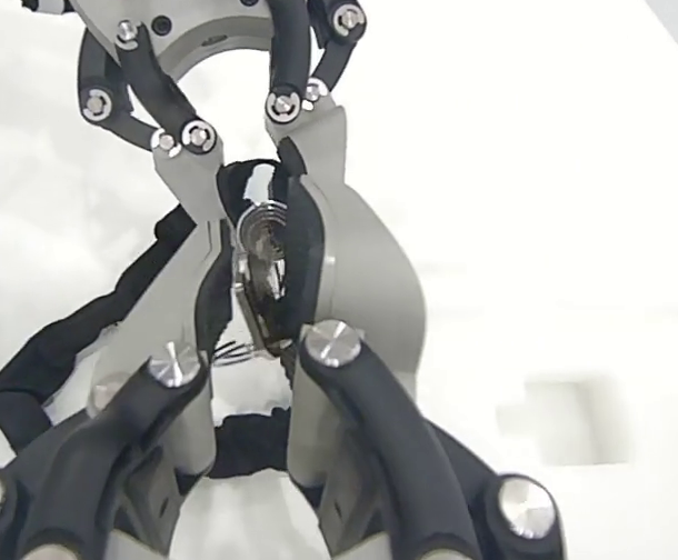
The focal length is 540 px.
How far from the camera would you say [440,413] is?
0.267m

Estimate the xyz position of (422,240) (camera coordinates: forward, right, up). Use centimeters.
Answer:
(33.6, 4.8, 2.3)

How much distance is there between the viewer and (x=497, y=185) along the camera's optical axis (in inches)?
14.06

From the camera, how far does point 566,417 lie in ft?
0.917

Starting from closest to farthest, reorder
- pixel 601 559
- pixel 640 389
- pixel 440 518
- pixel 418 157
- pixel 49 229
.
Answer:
pixel 440 518, pixel 601 559, pixel 640 389, pixel 49 229, pixel 418 157

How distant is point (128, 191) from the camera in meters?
0.329

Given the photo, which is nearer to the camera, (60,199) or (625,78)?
(60,199)

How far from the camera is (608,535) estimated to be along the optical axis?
25.7 centimetres

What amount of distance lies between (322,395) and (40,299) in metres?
0.271

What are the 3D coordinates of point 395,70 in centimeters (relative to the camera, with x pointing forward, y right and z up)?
(38.9, 3.9, 15.3)

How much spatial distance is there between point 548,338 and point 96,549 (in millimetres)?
270

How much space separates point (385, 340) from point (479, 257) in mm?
248

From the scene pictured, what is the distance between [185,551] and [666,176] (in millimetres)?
372

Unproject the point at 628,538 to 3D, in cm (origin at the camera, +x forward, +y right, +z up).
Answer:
(25.8, 12.7, -11.5)

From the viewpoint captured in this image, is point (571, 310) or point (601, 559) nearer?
point (601, 559)

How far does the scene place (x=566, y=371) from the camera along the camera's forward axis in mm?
286

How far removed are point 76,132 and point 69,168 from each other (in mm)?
30

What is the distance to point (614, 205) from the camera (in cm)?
35.9

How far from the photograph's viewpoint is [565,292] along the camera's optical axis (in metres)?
0.330

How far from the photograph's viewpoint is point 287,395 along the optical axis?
0.960 feet

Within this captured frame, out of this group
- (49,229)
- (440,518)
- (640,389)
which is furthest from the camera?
(49,229)

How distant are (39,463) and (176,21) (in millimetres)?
120

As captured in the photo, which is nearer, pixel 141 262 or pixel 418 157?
pixel 141 262
